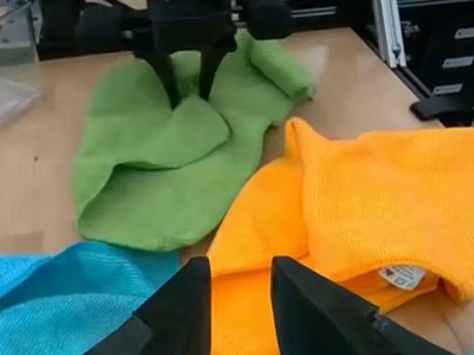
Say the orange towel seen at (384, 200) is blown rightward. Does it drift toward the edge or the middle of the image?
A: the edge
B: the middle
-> A
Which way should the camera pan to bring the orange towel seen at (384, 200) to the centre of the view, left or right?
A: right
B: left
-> A
